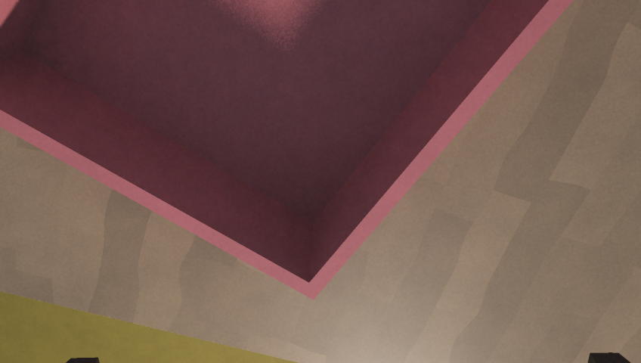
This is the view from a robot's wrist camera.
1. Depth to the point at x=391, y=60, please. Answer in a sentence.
The depth is 20.0 centimeters.
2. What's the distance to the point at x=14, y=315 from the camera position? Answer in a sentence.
Its depth is about 112.4 centimeters.
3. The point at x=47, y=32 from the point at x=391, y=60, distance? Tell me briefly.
Around 11.3 centimeters, point to point.
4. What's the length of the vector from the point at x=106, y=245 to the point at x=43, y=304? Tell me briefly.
Approximately 98.8 centimeters.
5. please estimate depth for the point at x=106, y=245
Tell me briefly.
Roughly 24.1 centimeters.
